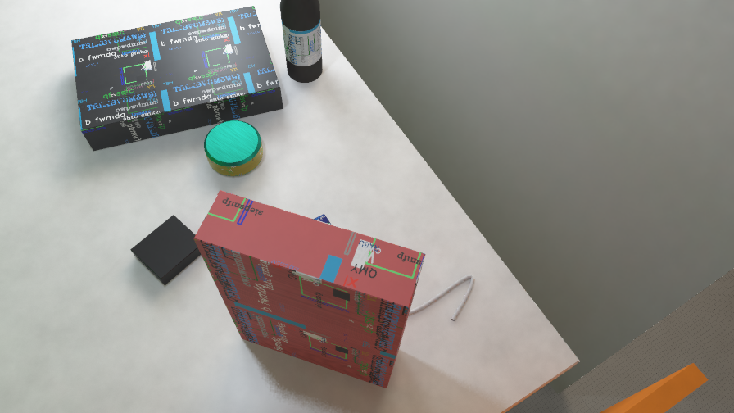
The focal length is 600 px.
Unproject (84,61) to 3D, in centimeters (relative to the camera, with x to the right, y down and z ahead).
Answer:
(-44.3, -22.8, 93.6)

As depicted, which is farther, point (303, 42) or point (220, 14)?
point (220, 14)

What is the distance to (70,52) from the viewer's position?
1015 millimetres

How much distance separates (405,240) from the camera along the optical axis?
2.818 feet

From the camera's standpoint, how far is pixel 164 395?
0.740m

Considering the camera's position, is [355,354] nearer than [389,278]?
No

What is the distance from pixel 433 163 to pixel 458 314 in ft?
3.145

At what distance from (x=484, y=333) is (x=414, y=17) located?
901 millimetres

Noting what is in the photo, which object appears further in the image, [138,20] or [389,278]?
[138,20]

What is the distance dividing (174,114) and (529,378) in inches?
24.89

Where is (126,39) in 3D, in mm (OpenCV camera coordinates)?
(-388, -269, 961)

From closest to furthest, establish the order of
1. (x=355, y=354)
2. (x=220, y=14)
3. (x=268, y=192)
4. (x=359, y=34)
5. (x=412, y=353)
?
1. (x=355, y=354)
2. (x=412, y=353)
3. (x=268, y=192)
4. (x=220, y=14)
5. (x=359, y=34)

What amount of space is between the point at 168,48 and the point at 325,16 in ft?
3.530

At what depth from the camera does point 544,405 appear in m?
1.666

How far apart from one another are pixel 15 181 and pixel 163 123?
231mm

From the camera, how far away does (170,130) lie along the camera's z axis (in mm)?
931

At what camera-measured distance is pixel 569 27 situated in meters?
1.002

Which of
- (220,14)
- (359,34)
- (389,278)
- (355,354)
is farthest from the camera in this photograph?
(359,34)

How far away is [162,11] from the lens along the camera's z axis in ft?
3.515

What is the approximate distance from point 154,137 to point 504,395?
63.9 cm

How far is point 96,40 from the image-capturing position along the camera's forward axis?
958 mm

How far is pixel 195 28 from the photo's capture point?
0.979 meters

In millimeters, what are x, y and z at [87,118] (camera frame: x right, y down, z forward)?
(-413, -130, 881)
